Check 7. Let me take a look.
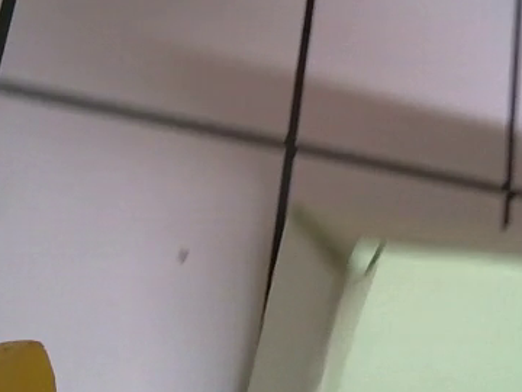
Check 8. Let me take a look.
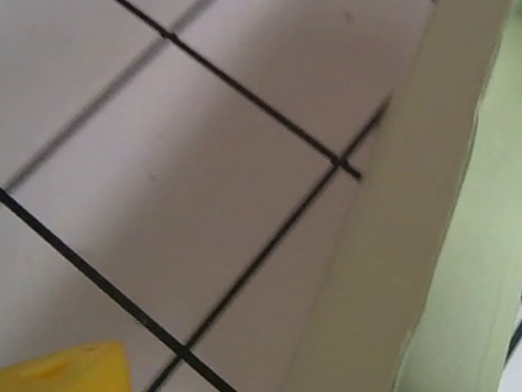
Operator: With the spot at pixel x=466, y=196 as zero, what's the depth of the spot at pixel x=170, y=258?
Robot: 0.113 m
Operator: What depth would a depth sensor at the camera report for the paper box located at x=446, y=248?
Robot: 0.122 m
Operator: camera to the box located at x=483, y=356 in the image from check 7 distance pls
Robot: 0.224 m
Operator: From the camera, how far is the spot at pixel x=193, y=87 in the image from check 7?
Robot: 0.203 m
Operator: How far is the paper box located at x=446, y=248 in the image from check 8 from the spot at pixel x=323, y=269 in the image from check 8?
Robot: 0.114 m
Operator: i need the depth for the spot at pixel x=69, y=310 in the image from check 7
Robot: 0.187 m
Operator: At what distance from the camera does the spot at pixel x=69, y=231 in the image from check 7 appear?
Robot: 0.189 m
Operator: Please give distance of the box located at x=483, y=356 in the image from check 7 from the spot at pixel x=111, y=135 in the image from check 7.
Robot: 0.164 m
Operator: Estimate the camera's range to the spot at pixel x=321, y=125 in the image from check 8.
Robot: 0.253 m
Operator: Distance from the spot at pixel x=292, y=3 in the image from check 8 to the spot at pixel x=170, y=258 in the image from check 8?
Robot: 0.133 m
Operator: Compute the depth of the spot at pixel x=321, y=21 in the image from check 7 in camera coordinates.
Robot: 0.218 m
